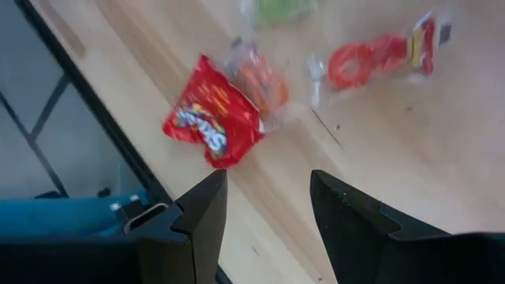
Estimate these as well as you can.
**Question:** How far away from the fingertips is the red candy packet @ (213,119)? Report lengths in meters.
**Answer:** Looks like 0.09 m.

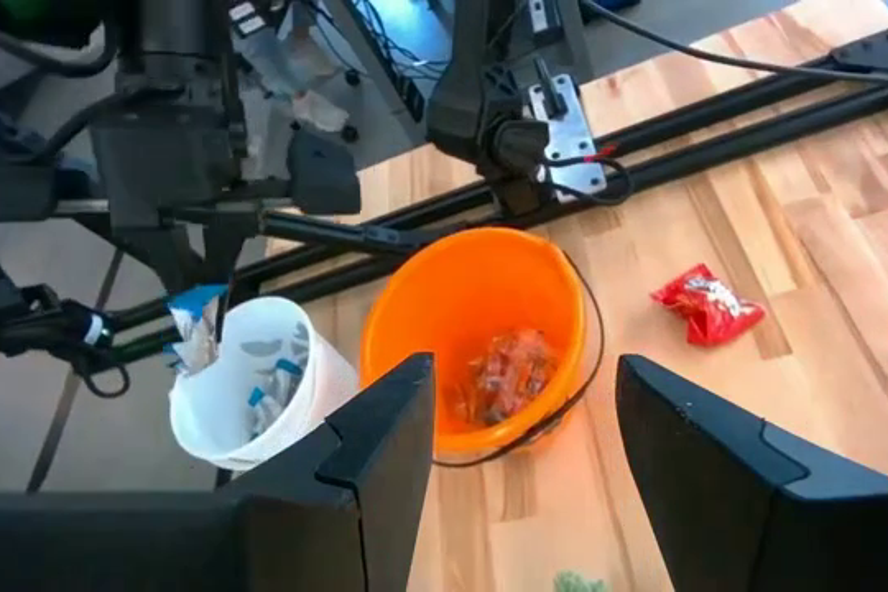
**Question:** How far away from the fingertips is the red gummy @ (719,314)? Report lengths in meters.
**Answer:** Looks like 0.36 m.

